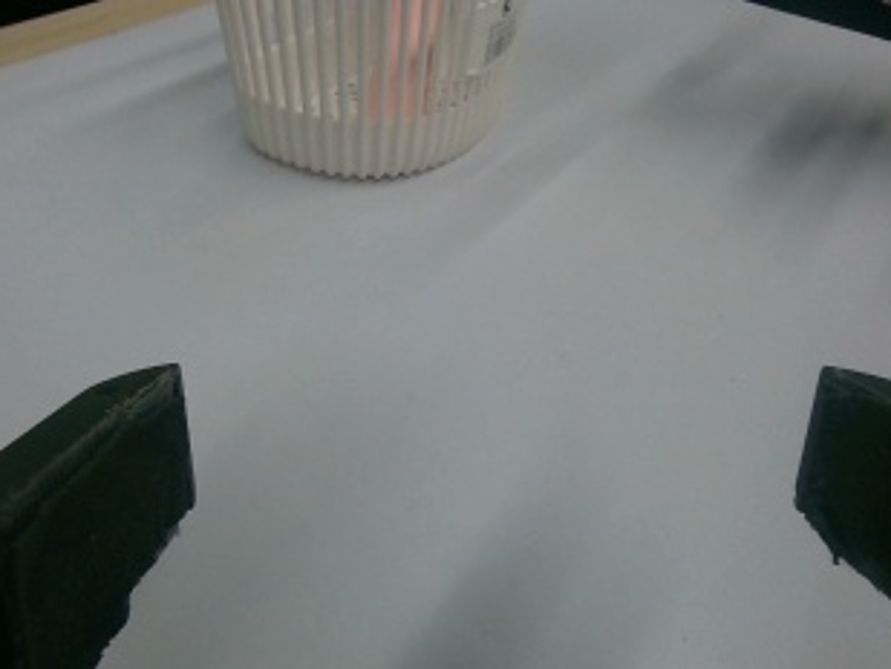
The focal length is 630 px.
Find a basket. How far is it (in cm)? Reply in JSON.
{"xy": [367, 87], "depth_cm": 25.6}
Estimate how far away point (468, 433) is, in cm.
20.3
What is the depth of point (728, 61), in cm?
43.7
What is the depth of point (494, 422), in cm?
20.6
